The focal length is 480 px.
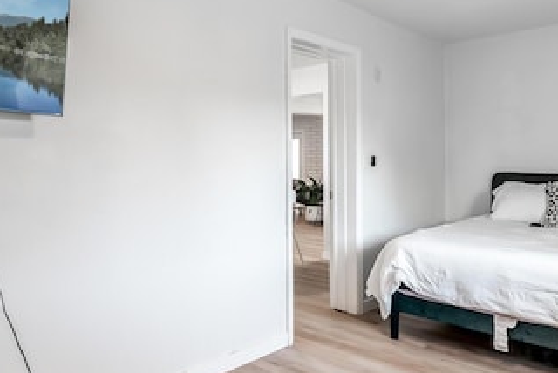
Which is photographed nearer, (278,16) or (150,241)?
(150,241)

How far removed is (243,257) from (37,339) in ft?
4.20

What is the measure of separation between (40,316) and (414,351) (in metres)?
2.34

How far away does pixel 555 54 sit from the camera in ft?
15.0

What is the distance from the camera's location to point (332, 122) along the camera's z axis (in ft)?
13.2

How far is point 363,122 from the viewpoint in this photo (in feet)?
13.0

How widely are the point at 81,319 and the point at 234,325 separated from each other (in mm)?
1025

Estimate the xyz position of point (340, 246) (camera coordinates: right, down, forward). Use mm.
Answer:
(499, 484, 4091)

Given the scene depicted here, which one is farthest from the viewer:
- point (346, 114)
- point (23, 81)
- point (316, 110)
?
point (316, 110)

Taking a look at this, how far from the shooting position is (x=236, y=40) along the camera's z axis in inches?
113

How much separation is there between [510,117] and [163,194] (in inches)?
148

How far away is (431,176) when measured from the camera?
16.4 ft

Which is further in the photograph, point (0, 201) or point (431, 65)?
point (431, 65)

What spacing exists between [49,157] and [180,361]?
1.32 m

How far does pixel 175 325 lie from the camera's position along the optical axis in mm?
2629

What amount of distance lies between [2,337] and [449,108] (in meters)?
4.62

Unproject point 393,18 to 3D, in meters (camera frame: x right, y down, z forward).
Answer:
(0.98, -1.48, 4.17)

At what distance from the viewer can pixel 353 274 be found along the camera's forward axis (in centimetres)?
404

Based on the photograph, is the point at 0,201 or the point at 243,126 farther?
the point at 243,126

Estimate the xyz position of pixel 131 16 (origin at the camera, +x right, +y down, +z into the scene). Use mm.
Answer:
(-745, -859, 2314)

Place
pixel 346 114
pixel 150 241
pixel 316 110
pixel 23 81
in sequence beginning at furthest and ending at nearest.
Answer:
pixel 316 110, pixel 346 114, pixel 150 241, pixel 23 81

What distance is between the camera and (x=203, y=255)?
277cm

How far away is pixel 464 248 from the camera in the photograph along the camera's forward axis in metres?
3.18
